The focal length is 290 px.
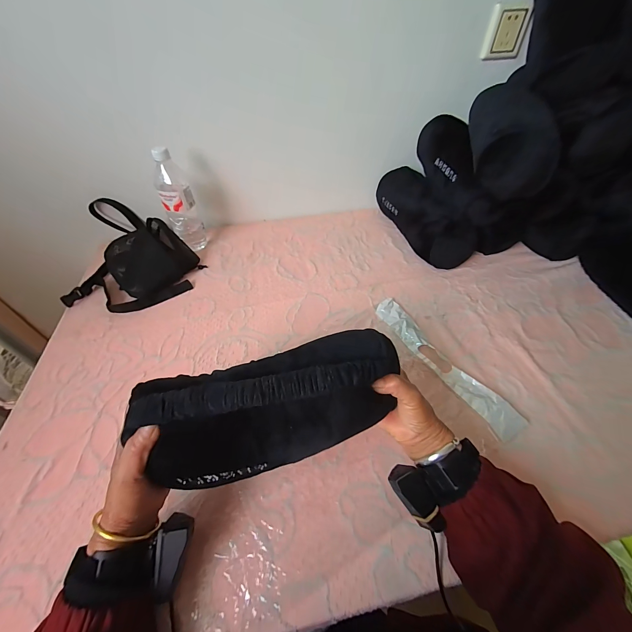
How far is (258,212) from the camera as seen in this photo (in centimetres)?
83.1

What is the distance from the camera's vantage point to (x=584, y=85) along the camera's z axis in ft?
1.512

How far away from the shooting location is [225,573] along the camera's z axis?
31.5 centimetres

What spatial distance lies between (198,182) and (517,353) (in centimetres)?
79.6

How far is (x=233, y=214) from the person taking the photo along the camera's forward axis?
2.647ft

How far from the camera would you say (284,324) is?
22.08 inches

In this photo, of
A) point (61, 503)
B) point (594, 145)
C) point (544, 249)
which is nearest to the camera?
point (61, 503)

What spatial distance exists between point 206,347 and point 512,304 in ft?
1.972

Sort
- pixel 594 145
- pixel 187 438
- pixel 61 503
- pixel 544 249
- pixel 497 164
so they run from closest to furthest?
pixel 187 438, pixel 61 503, pixel 497 164, pixel 594 145, pixel 544 249

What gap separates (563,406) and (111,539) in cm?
59.5

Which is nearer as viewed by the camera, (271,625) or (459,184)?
(271,625)

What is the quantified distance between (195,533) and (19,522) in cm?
22.1

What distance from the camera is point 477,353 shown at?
505 millimetres

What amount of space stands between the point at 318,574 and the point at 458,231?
623mm

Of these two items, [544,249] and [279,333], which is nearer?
[279,333]

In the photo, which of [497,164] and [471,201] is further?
[471,201]

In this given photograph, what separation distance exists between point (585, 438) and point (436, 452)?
25.3 centimetres

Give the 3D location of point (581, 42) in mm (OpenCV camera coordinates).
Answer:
(404, -417, 440)

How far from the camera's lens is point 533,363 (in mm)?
486

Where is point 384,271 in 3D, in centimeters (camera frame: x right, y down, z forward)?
(15.5, -10.1, 65.7)

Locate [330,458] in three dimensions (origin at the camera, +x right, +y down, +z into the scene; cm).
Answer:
(2.0, 19.7, 39.9)

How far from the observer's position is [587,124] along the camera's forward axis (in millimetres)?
499

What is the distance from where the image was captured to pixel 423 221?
0.642 m
